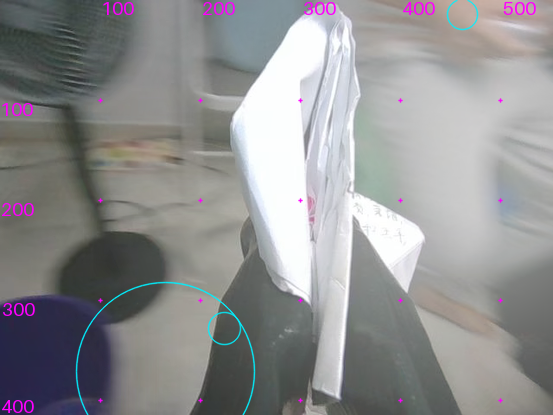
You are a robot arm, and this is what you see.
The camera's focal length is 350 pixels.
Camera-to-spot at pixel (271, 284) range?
60 millimetres.

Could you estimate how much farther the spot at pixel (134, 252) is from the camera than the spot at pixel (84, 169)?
222 millimetres.

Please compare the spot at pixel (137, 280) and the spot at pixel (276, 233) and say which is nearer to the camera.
The spot at pixel (276, 233).

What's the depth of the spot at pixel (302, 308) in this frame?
58 millimetres.

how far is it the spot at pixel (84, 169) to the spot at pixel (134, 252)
298 millimetres.

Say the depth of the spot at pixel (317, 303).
62 millimetres.

